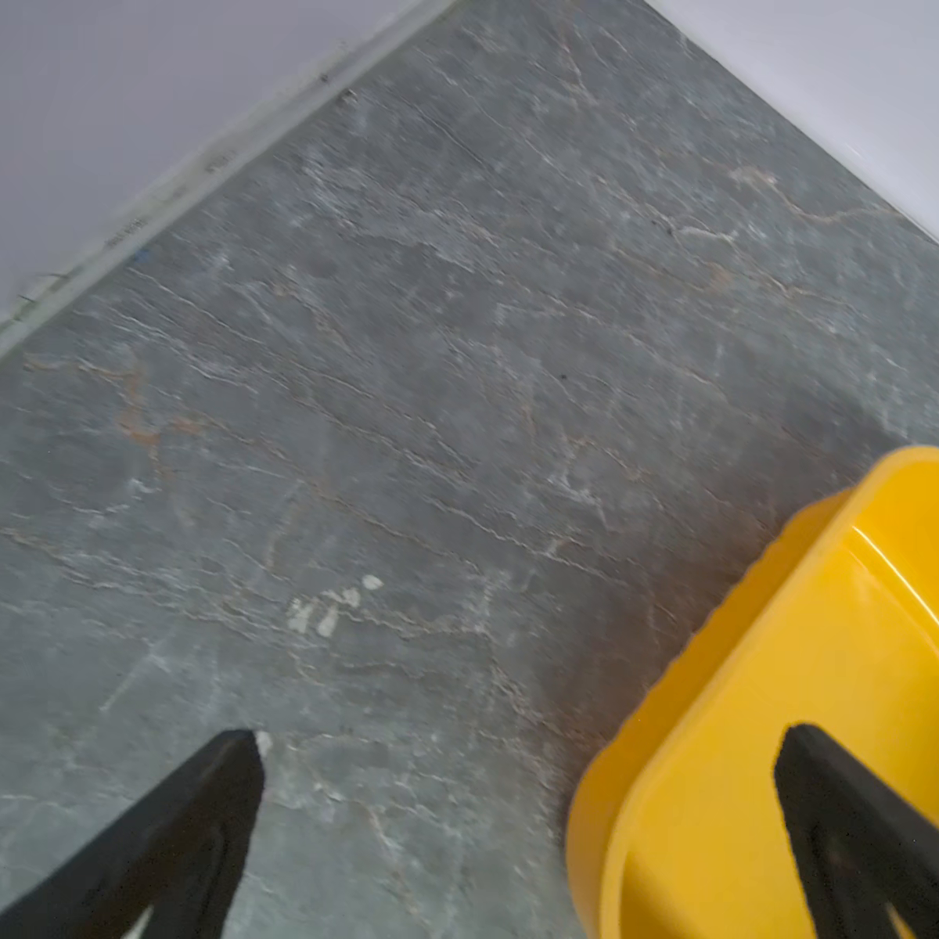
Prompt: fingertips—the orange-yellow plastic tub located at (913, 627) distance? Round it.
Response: Approximately 27 cm.

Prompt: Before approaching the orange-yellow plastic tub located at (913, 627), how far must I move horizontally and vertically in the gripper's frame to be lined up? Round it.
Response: Right 21 cm; down 10 cm.

